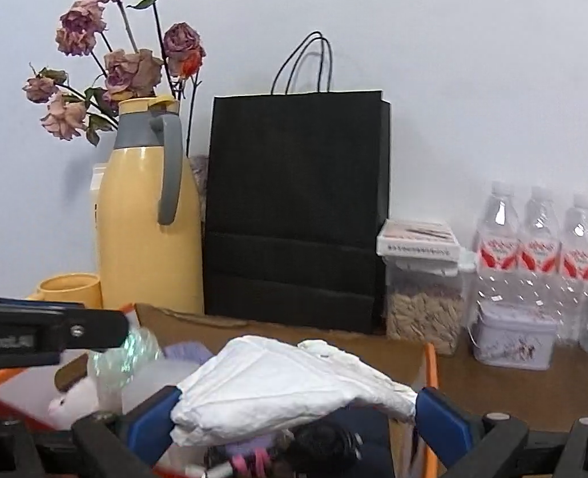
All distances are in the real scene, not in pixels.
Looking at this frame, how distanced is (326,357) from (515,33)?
62.1cm

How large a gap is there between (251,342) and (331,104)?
1.487ft

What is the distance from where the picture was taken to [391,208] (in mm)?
641

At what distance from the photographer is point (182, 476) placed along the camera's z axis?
0.626 ft

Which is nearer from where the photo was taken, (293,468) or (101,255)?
(293,468)

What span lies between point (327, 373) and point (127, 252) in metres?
0.42

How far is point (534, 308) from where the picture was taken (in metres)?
0.51

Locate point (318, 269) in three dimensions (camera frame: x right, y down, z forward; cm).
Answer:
(3.3, 4.1, 57.0)

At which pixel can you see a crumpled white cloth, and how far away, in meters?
(289,389), 0.122 meters

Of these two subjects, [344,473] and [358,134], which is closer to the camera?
[344,473]

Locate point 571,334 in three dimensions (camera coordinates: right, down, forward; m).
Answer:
(0.421, 0.133, 0.532)

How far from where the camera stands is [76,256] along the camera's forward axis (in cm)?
88.4

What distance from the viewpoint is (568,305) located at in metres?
0.52

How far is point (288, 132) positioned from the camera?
1.868 feet

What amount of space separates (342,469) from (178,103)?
17.60 inches

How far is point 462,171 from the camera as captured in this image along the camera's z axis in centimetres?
59.7

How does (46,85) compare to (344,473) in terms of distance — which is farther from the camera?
(46,85)

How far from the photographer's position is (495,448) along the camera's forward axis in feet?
0.23
